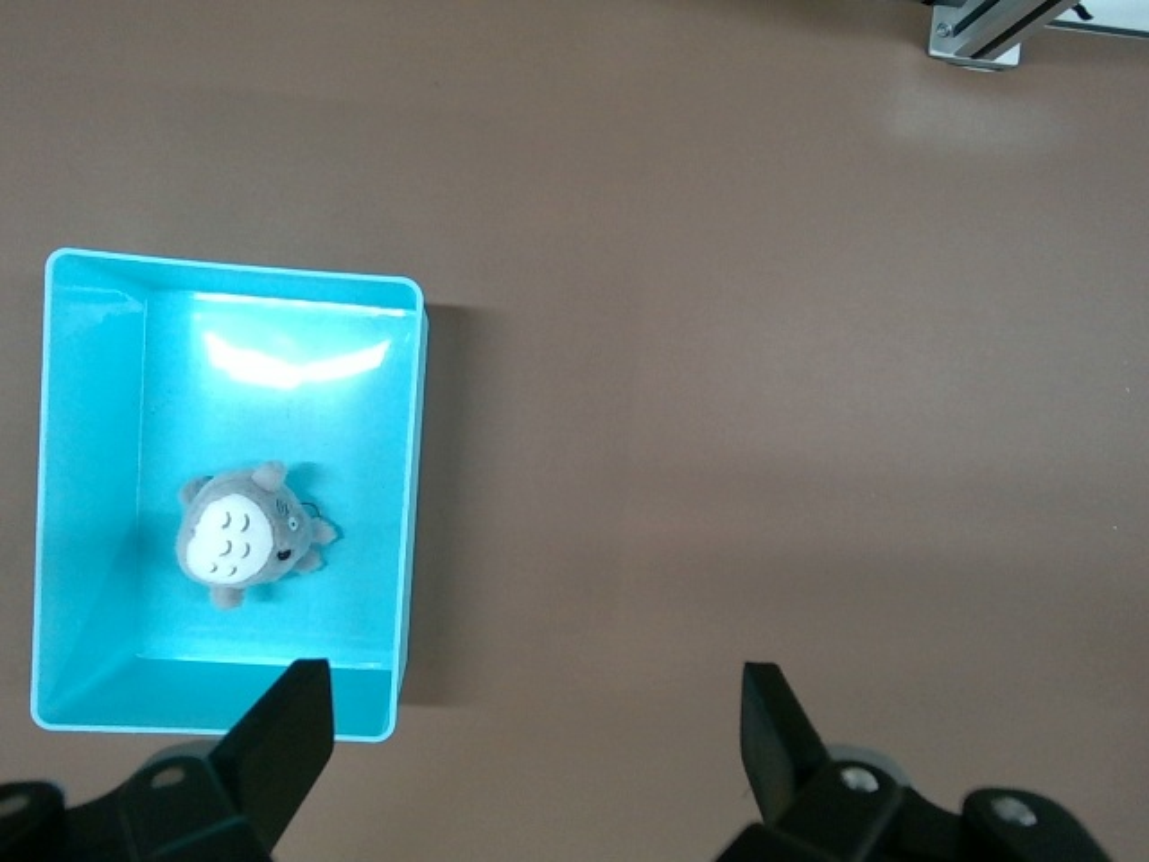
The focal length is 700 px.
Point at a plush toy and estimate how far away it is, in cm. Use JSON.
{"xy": [248, 534], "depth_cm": 49.8}
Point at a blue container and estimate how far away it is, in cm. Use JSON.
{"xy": [189, 369], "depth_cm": 55.1}
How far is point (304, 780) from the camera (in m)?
0.137
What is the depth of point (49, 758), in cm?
56.3
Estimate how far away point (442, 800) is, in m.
0.591
